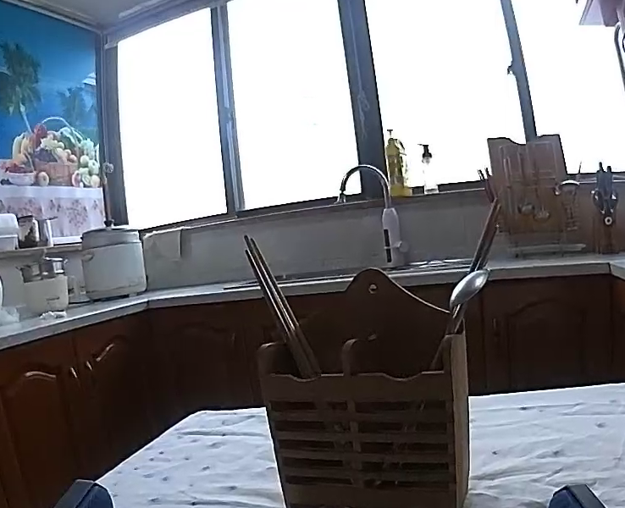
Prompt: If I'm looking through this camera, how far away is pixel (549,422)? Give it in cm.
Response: 44.4 cm

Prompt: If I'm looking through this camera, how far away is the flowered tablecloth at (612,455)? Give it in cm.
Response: 34.8 cm

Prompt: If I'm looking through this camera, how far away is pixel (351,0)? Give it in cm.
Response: 194.9 cm

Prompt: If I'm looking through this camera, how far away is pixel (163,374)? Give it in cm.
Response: 153.9 cm

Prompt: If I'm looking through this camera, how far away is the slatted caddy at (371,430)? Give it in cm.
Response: 32.7 cm

